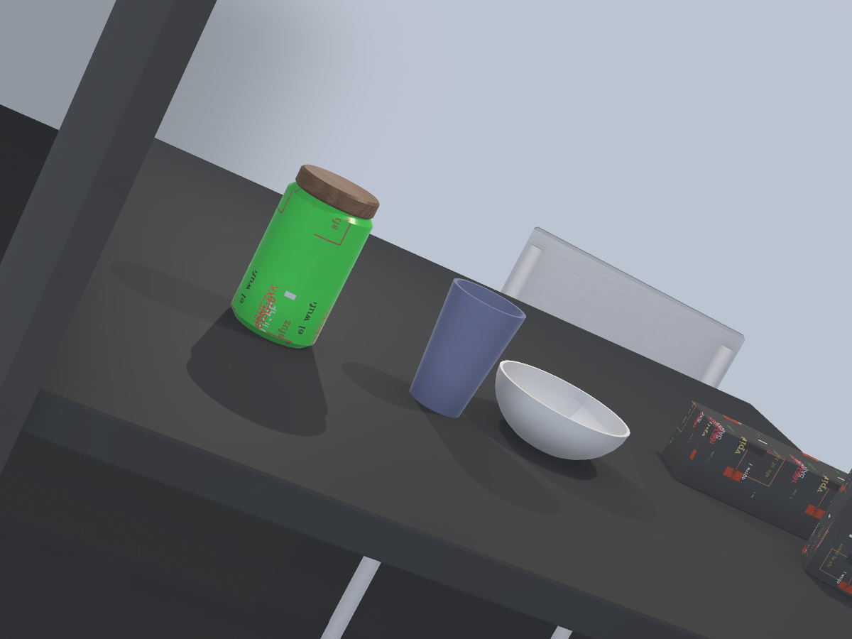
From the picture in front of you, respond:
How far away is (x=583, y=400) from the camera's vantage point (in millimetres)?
1253

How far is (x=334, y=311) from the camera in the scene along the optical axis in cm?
128.0

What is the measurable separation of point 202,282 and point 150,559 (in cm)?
142.6

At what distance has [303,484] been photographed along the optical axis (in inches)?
33.38

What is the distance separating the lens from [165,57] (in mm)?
730

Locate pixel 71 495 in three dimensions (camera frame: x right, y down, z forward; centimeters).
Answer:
(-66.7, 33.2, 254.6)

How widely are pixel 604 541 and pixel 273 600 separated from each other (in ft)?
5.304

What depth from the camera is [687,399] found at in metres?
1.724

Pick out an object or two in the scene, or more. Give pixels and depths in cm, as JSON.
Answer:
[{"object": "bowl", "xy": [551, 423], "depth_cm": 113.8}]

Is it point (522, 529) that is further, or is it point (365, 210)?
point (365, 210)

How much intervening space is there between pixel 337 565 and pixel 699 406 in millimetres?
1604

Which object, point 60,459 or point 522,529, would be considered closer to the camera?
point 522,529

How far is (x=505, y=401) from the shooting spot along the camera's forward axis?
1167 millimetres

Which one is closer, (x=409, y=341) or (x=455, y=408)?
(x=455, y=408)

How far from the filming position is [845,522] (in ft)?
3.982

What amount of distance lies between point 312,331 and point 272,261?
68 millimetres

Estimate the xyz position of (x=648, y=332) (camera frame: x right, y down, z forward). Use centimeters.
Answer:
(39.5, 2.3, 240.3)

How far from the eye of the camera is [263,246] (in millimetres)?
1093
